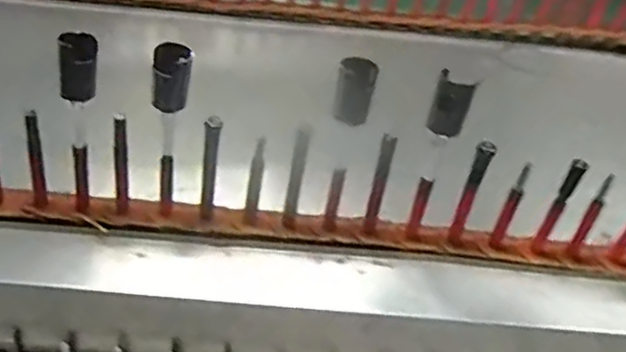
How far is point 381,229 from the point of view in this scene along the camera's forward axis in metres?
0.841

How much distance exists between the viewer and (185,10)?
1.370 meters

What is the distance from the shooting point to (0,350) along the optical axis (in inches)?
31.59

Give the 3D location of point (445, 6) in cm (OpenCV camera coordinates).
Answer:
(27.4, -35.9, 139.8)

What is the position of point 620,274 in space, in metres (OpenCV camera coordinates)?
(0.382, 0.121, 0.863)

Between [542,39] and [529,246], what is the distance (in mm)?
735

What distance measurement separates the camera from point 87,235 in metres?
0.795

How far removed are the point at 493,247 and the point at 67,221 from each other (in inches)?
21.11

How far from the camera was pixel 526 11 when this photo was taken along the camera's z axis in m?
1.426

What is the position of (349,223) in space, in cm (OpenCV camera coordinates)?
(4.4, 5.8, 83.6)

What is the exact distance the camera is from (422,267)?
2.752 feet

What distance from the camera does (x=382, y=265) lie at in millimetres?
834

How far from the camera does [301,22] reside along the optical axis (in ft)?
4.618

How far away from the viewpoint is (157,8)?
1.358 metres

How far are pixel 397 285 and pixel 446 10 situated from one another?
30.42 inches
